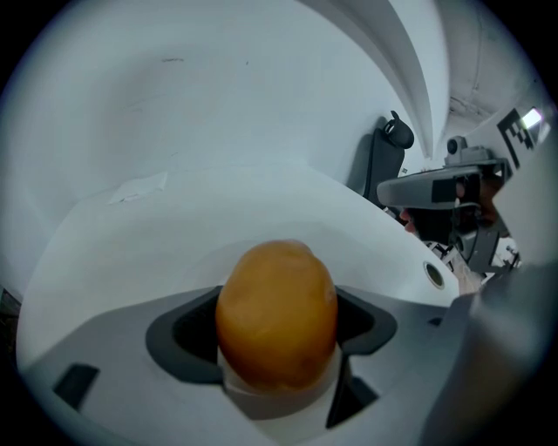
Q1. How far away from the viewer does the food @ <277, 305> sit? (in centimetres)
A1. 6.2

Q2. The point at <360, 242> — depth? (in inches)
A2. 7.6

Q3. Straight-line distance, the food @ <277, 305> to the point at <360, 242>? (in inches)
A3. 7.4

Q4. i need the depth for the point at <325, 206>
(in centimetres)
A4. 26.2

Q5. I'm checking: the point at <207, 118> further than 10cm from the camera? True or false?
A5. true

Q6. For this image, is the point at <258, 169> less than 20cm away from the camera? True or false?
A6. false

